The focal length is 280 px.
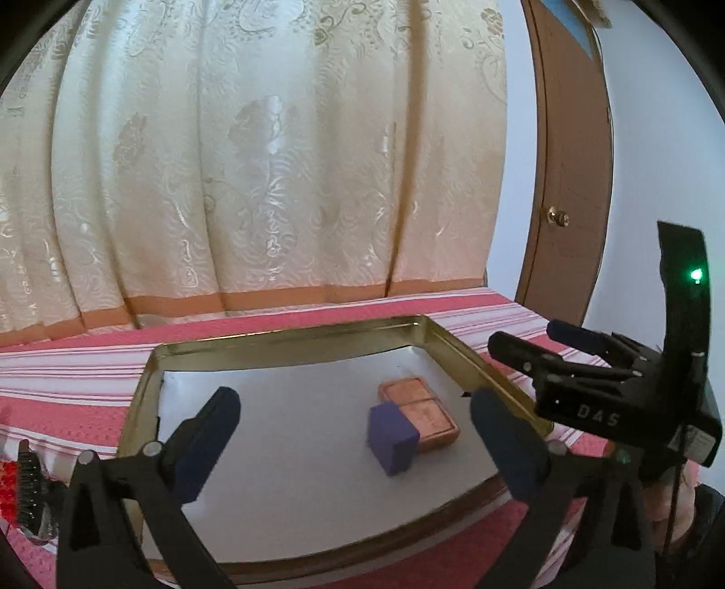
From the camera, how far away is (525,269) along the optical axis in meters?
0.724

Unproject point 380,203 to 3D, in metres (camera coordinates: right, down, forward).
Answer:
(0.039, -0.160, 0.393)

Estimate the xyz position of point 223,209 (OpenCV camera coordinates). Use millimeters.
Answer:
(-174, -134, 321)

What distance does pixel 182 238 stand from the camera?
0.979 ft

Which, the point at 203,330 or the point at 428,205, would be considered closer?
the point at 203,330

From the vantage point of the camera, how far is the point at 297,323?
0.379 meters

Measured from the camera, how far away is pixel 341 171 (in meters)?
0.362

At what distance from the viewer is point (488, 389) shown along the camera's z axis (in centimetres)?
9.7

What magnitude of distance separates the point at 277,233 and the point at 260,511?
0.324 m

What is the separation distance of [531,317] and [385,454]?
1.425ft

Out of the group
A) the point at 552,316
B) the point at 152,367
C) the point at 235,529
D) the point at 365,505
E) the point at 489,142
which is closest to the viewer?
the point at 235,529

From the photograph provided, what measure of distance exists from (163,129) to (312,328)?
305 mm

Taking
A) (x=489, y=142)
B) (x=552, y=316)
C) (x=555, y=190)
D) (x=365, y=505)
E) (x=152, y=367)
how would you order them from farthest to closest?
(x=552, y=316), (x=555, y=190), (x=489, y=142), (x=152, y=367), (x=365, y=505)

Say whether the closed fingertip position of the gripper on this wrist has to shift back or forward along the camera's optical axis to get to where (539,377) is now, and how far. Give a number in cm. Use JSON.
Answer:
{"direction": "back", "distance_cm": 2.2}

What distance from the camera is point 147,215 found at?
0.890 feet

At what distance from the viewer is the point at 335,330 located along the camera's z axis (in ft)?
0.924

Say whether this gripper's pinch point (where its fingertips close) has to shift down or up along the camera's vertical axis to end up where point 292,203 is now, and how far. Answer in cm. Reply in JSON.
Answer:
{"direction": "up", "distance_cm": 17.6}

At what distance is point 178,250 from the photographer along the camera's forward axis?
30.5 cm

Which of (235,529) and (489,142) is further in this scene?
(489,142)

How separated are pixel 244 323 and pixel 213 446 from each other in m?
0.304

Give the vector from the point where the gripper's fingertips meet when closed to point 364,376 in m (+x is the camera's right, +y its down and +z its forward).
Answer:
(0.010, 0.032, 0.142)

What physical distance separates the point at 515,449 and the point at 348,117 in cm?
41.2

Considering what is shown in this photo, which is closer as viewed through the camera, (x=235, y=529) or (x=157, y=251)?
(x=235, y=529)

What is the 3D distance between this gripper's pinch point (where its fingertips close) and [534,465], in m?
0.090

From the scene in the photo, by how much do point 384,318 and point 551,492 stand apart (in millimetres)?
257

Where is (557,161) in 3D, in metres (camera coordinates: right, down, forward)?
(0.646, -0.470, 0.608)

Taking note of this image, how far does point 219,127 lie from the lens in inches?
10.53
